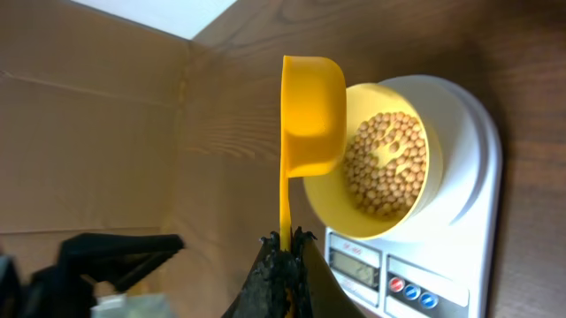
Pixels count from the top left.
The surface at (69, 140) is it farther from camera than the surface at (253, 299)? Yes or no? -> Yes
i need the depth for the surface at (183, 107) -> Estimated at 89.6 centimeters.
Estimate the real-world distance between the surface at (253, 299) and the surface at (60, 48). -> Around 92.5 centimeters.
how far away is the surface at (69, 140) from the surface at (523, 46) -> I get 91.0 centimeters.
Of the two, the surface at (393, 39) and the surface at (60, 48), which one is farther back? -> That would be the surface at (60, 48).
